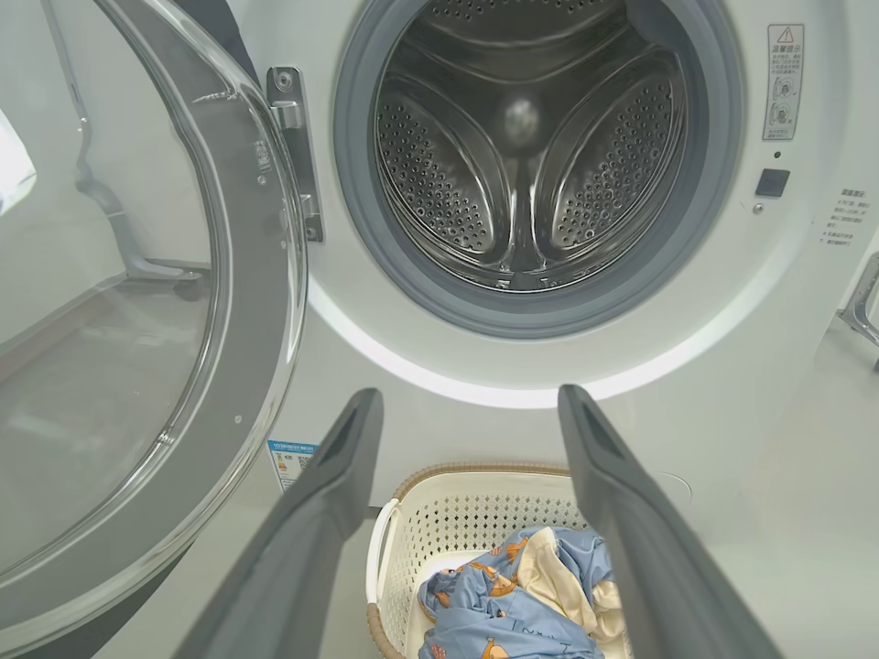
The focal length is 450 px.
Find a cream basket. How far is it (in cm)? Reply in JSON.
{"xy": [462, 522], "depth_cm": 49.0}
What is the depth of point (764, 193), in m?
0.353
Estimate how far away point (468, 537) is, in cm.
49.8
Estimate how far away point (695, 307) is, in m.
0.412
